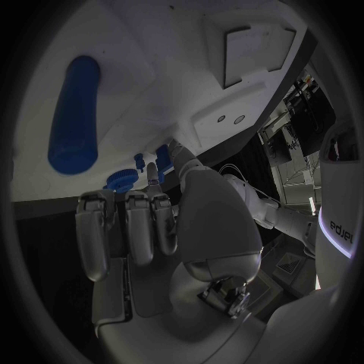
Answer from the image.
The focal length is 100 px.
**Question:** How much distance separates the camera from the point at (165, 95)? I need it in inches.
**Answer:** around 2.9 inches

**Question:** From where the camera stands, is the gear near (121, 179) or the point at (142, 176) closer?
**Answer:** the gear near (121, 179)

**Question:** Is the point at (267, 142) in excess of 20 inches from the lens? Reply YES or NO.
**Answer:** YES

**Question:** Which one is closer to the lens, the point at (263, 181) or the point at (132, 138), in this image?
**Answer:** the point at (132, 138)

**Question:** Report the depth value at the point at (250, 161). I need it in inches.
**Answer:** around 45.0 inches

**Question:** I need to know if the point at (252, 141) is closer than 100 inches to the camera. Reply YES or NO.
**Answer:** YES

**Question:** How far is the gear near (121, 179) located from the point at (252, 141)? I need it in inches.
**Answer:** around 60.1 inches

